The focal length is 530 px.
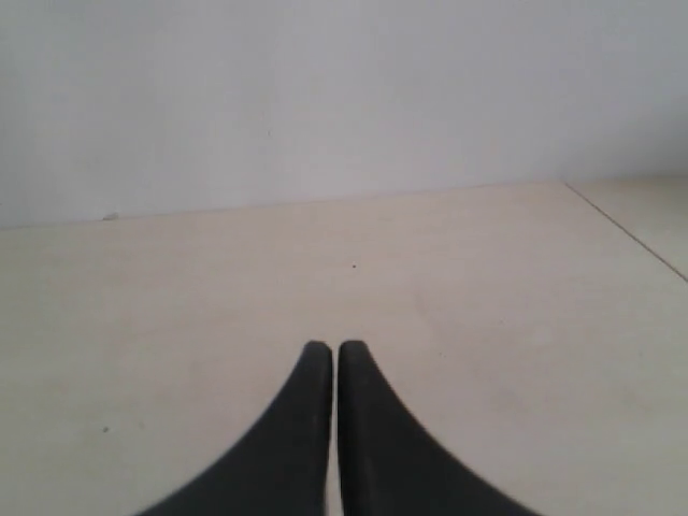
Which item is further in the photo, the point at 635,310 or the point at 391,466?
the point at 635,310

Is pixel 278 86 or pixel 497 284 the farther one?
pixel 278 86

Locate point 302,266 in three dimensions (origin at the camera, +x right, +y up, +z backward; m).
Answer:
(-0.043, -0.032, -0.571)

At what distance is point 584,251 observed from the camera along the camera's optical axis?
1.894 ft

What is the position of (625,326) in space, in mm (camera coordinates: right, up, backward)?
(241, -77, -457)

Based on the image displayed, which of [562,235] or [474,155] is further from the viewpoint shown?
[474,155]

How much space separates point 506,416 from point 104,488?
26.8cm

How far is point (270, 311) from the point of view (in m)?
0.498

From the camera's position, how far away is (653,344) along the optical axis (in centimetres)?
43.6

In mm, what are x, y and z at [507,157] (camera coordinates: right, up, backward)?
(224, 107, -721)

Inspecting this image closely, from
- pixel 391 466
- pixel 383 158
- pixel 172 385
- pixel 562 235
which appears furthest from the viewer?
pixel 383 158

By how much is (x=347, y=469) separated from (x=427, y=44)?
2.025 ft

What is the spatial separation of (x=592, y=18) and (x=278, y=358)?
0.542 meters

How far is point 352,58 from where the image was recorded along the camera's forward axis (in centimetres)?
62.4

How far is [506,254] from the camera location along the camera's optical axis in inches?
22.71

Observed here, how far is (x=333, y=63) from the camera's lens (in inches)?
24.59

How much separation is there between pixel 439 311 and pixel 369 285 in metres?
0.078

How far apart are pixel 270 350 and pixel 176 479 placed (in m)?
0.131

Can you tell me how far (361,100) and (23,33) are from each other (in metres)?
0.377

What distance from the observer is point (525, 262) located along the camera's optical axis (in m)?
0.559

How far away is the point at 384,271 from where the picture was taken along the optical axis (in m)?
0.554

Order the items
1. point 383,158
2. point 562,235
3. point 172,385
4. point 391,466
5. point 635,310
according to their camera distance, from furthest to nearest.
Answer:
point 383,158 > point 562,235 > point 635,310 > point 172,385 > point 391,466

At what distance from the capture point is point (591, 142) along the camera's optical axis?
72.6 cm
